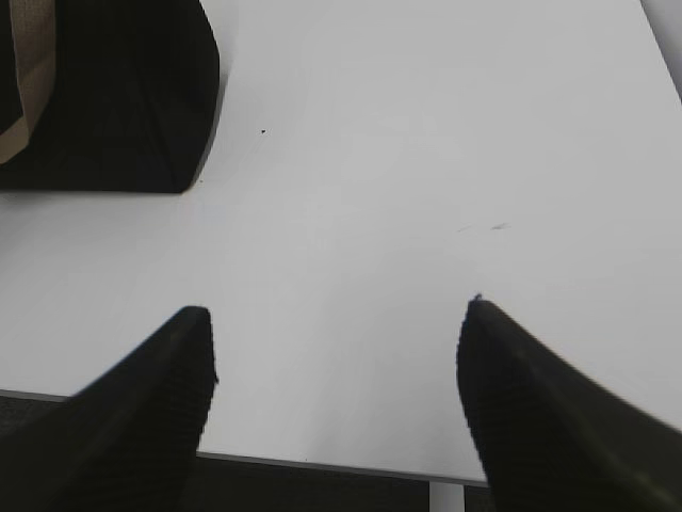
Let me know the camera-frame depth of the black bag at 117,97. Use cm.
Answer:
About 36.4cm.
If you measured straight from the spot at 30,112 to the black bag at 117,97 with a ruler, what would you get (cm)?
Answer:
About 5.7cm.
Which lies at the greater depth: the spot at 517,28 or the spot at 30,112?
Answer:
The spot at 517,28.
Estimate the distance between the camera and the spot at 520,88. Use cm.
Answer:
About 48.1cm.
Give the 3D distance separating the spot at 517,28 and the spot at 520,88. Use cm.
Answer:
About 8.8cm.
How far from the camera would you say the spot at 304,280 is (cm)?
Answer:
About 37.6cm.
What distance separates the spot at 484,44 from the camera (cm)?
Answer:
About 51.6cm.
